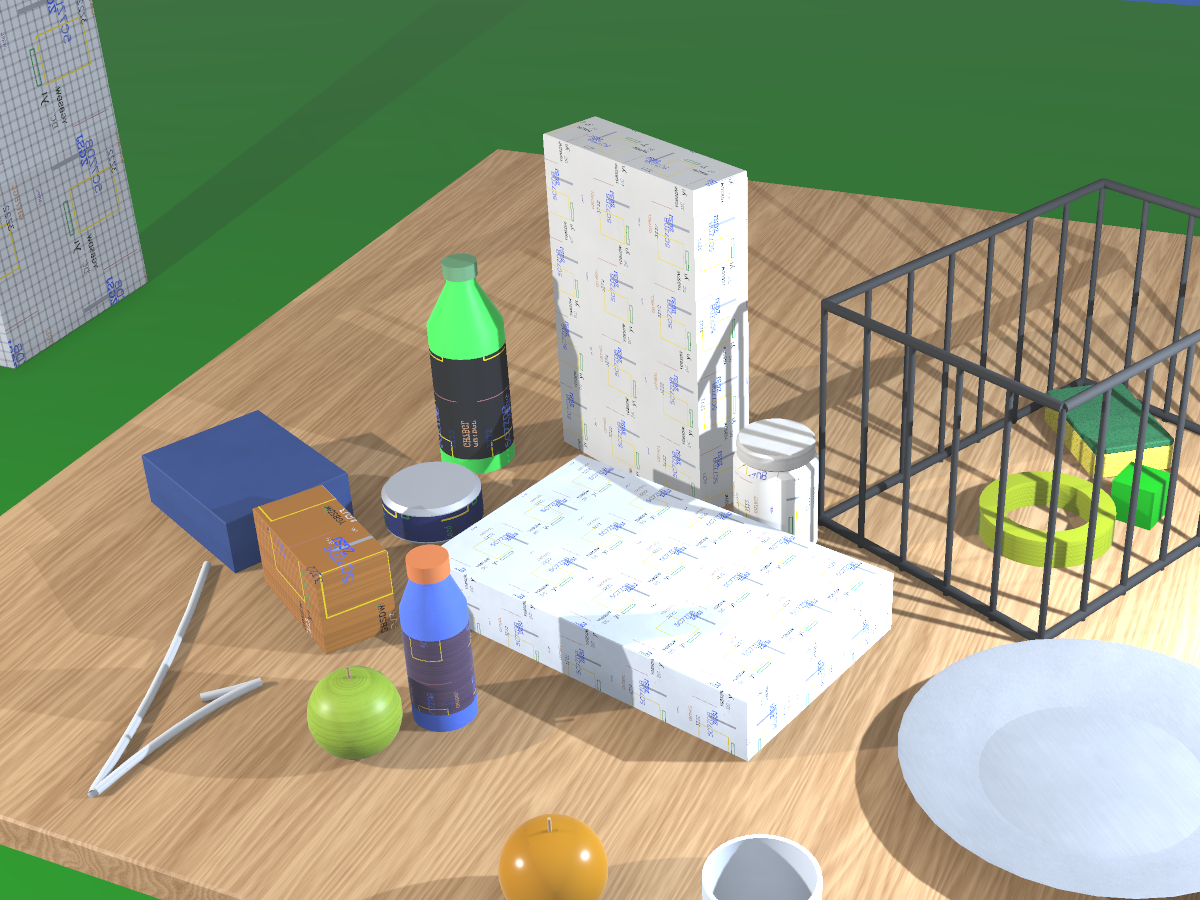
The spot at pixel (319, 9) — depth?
5.65 m
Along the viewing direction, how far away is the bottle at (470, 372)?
1.51 m
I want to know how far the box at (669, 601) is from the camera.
1.29 m
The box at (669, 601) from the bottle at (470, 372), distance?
0.33 m
